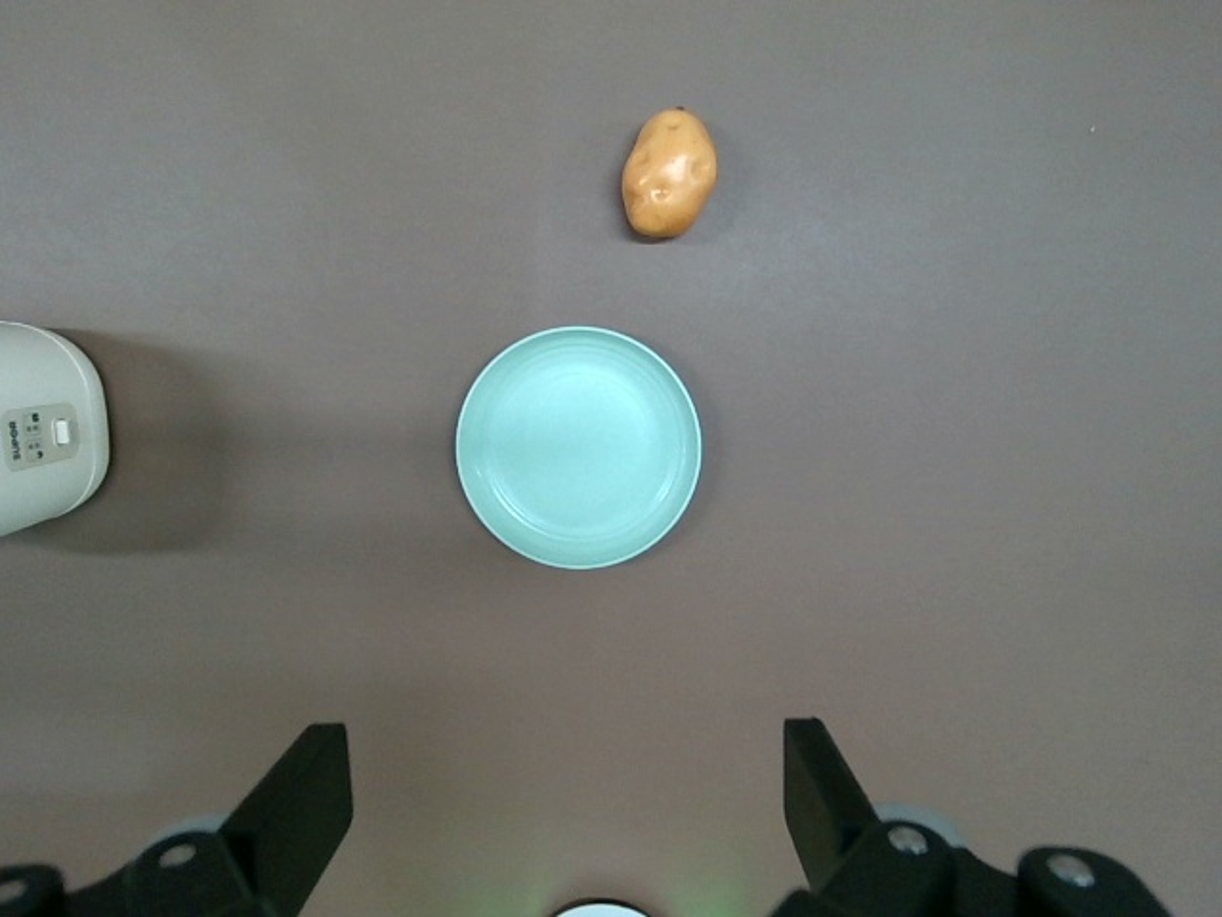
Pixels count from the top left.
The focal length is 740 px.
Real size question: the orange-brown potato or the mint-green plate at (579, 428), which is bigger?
The mint-green plate
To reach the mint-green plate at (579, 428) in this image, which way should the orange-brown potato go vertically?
Down
